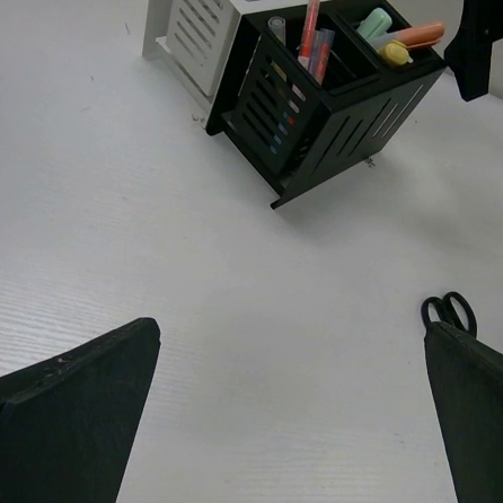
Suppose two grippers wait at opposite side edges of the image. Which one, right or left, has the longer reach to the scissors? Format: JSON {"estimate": "left"}
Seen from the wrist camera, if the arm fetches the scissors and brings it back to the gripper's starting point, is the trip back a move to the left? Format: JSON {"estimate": "yes"}
